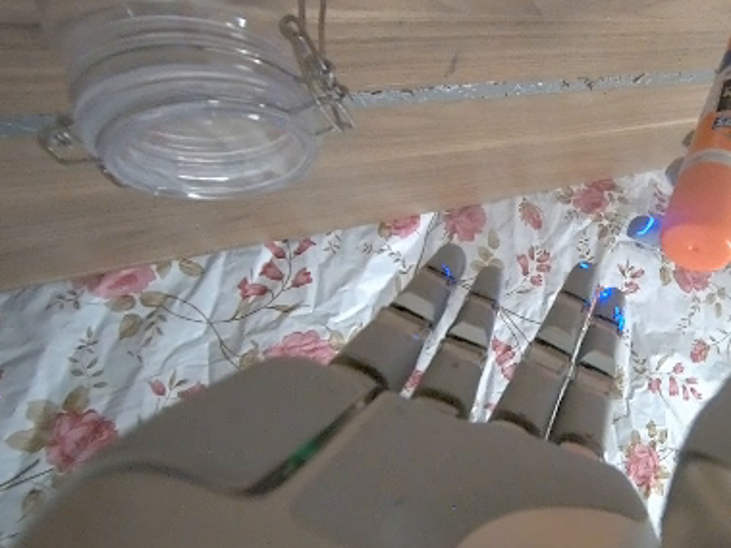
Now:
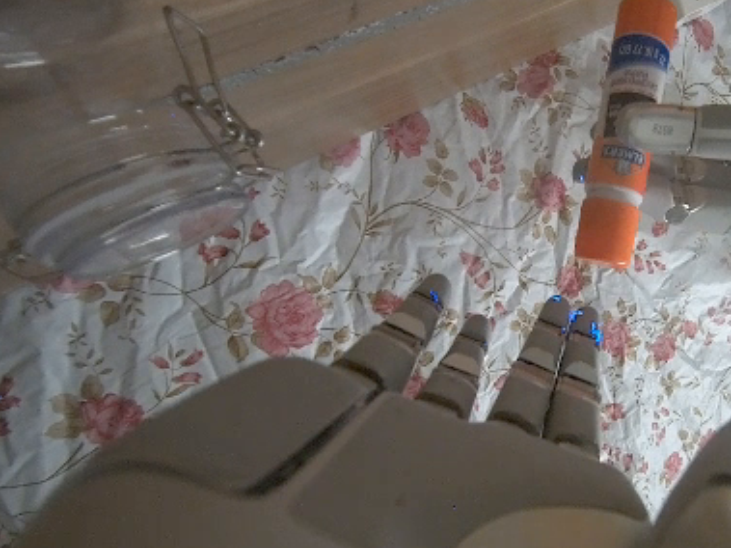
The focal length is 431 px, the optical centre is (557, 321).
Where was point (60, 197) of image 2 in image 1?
[131, 57]
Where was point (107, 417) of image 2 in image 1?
[77, 436]
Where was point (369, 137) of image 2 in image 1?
[429, 217]
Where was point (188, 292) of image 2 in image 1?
[213, 322]
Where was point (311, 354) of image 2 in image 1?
hidden
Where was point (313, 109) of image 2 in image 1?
[389, 164]
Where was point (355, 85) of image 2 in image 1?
[433, 152]
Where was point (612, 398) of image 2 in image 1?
hidden
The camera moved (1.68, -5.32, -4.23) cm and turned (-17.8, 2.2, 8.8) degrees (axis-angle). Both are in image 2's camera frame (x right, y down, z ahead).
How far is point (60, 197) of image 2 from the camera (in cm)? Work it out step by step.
In image 1: (131, 57)
Lens distortion: small, but non-square pixels can throw off triangulation
Depth ≈ 14.6 cm
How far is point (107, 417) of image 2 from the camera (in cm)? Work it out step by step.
In image 1: (77, 436)
Lens distortion: small, but non-square pixels can throw off triangulation
Depth ≈ 46.6 cm
